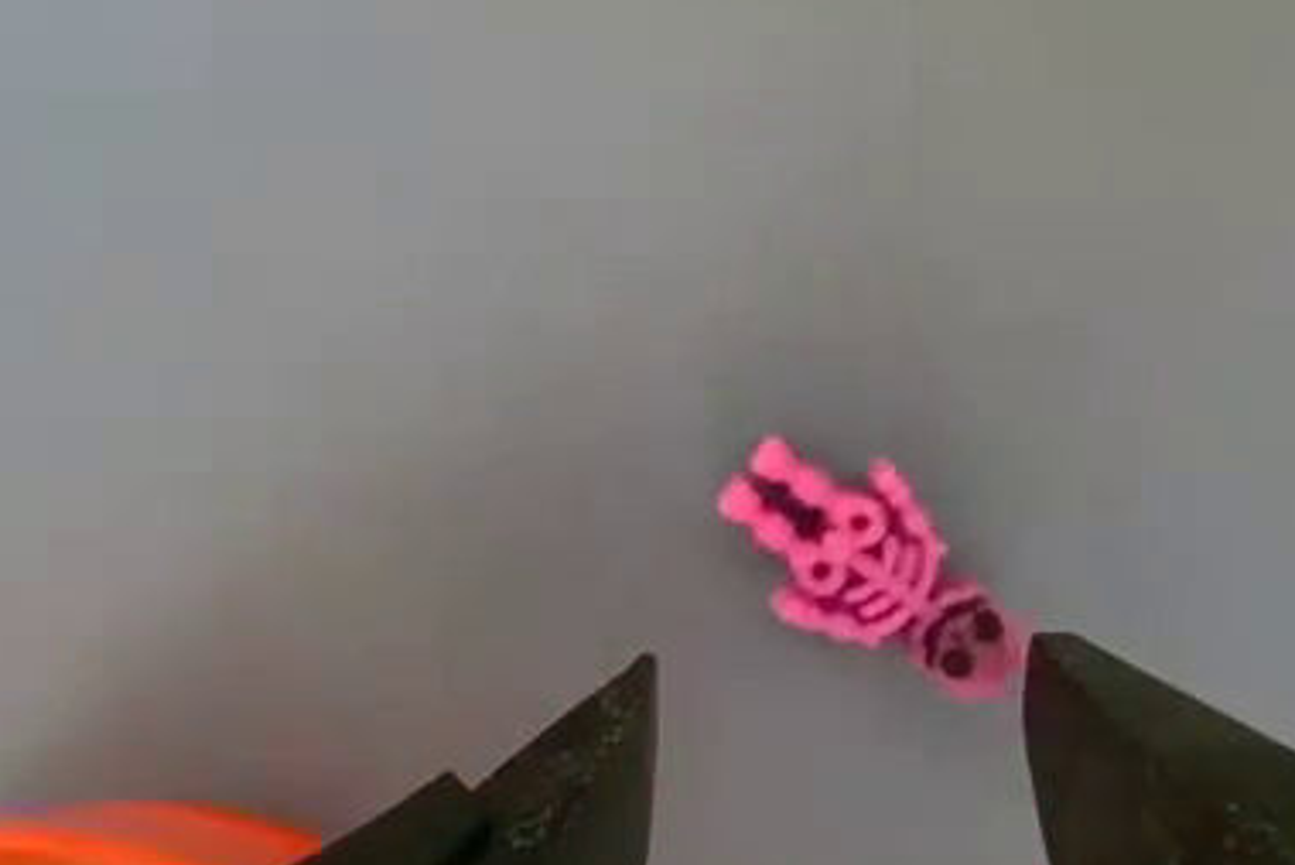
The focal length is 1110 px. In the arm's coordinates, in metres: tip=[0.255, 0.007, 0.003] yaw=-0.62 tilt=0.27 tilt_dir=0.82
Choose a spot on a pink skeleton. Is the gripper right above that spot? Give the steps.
Pink skeleton: pixel (876, 589)
Where the gripper would land: (798, 655)
Error right in the image ≈ 0.007 m
Error up in the image ≈ 0.010 m
Image right, in the arm's axes = (cos(yaw), sin(yaw)) = (cos(-0.62), sin(-0.62)) = (0.814, -0.581)
Image up, in the arm's axes = (-sin(yaw), cos(yaw)) = (0.581, 0.814)
Move = error right · image right + error up · image up = 0.007 · (0.814, -0.581) + 0.010 · (0.581, 0.814) = (0.012, 0.004) m
Target = tip + move = (0.255, 0.007) + (0.012, 0.004) = (0.267, 0.011) m
Distance to move = √(0.012² + 0.004²) = 0.013 m
Lined up (within 0.02 m)? 0.013 < 0.02, so yes
